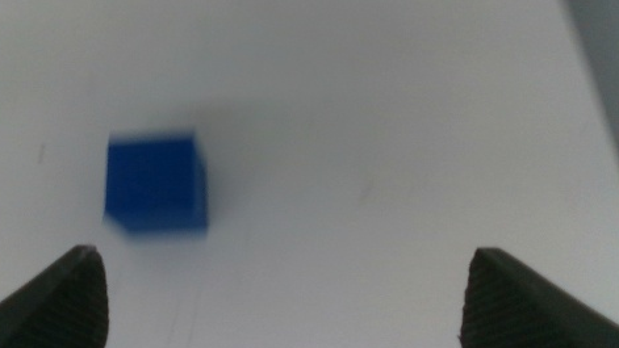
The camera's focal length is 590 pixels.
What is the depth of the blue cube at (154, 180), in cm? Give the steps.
True span ≈ 5.5 cm
Edges: (153, 138), (157, 231)
Span in the image = sqrt((157 - 153)^2 + (231 - 138)^2) = 93 px
Depth = focal length * true span / span in the image = 590 * 5.5 / 93 = 34.9 cm
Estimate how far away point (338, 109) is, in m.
0.394
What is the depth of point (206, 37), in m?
0.426
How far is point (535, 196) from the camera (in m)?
0.358
